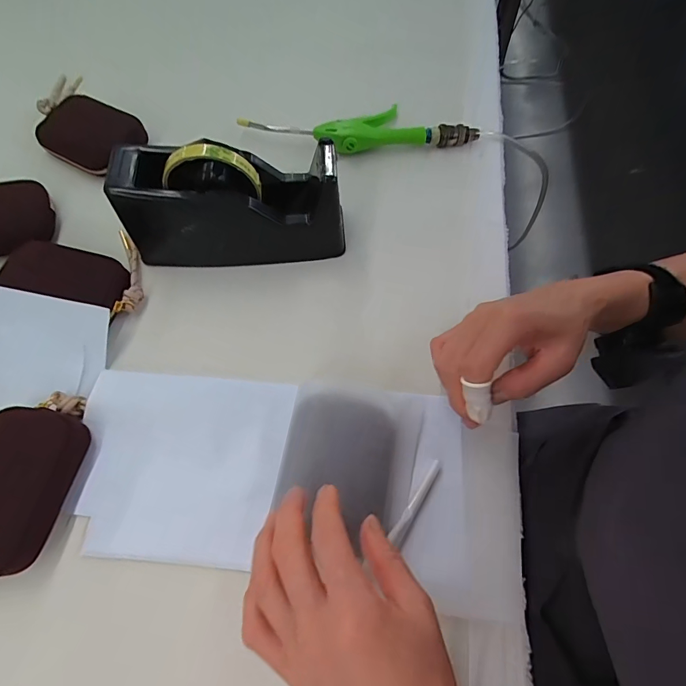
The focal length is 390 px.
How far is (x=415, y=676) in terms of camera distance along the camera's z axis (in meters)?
0.174

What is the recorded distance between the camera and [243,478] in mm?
315

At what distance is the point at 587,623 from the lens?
297 millimetres

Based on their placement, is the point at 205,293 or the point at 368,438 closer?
the point at 368,438

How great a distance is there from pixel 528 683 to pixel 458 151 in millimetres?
501

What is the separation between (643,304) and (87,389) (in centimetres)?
46.2

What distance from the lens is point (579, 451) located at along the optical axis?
394 mm

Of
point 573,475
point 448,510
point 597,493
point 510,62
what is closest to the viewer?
point 597,493

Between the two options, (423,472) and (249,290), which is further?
(249,290)

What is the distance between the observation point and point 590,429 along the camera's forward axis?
403 mm

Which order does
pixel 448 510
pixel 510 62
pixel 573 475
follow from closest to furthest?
1. pixel 448 510
2. pixel 573 475
3. pixel 510 62

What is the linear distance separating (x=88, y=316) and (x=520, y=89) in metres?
1.880

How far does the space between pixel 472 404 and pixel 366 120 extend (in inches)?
13.93

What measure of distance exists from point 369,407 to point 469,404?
0.087 meters

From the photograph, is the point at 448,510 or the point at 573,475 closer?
the point at 448,510

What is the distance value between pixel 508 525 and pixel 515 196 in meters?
1.126

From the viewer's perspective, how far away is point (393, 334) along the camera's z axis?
42.3 cm

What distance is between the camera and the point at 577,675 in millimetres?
290

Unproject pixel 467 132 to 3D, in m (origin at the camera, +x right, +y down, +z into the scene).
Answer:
(0.145, -0.243, 0.450)

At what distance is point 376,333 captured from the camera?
422mm

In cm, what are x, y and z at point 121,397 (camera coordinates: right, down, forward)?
(-18.9, 4.6, 33.2)

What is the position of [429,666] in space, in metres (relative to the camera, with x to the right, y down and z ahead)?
(0.041, 0.152, 0.182)

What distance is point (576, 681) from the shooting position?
11.38 inches
